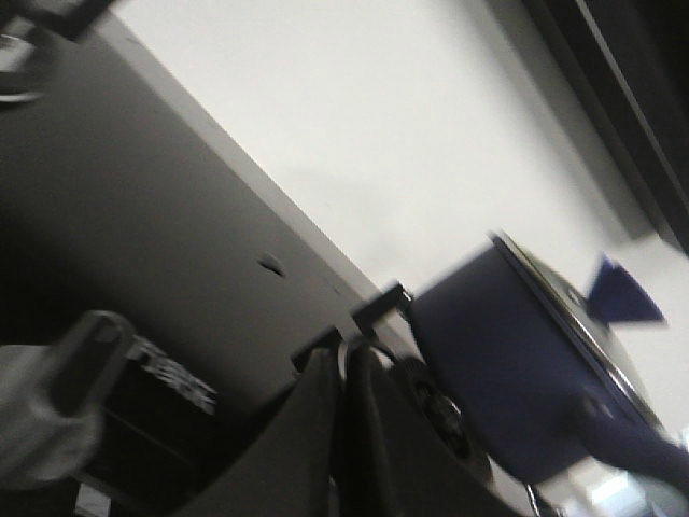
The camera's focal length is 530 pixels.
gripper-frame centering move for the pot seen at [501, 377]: right: 0.093 meters, then down: 0.113 meters
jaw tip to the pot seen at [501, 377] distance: 0.219 meters
